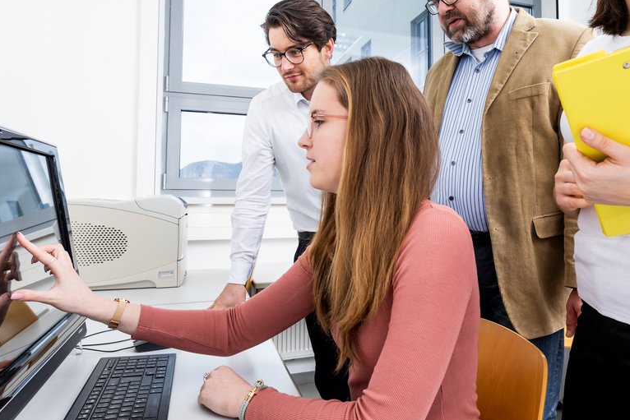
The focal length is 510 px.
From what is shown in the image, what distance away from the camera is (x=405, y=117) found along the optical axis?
86cm

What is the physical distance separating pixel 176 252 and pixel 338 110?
4.02 ft

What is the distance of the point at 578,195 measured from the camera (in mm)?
820

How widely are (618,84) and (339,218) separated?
466 millimetres

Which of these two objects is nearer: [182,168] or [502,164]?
[502,164]

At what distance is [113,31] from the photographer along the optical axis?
2.52 meters

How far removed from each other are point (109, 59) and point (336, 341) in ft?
7.05

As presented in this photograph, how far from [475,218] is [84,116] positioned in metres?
1.93

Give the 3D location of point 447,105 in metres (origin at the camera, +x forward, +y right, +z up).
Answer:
(1.51, 0.41, 0.32)

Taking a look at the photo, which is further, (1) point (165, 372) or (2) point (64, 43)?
(2) point (64, 43)

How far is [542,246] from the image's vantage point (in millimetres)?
1268

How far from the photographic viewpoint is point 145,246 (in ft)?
6.28

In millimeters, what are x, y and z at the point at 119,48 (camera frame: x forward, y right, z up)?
(2525, -921, 777)

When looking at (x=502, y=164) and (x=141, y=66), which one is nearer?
(x=502, y=164)

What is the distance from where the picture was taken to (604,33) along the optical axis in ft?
2.87

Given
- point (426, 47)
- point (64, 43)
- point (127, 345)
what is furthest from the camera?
point (426, 47)

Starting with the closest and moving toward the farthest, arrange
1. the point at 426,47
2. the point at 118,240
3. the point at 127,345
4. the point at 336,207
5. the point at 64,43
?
the point at 336,207, the point at 127,345, the point at 118,240, the point at 64,43, the point at 426,47

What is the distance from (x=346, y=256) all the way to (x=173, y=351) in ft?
1.68

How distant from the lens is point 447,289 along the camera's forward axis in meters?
0.71

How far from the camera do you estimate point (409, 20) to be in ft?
10.3

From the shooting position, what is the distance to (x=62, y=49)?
8.04 ft

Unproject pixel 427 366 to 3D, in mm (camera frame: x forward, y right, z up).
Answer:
(675, 152, -208)

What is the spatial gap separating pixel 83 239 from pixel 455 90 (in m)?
1.36
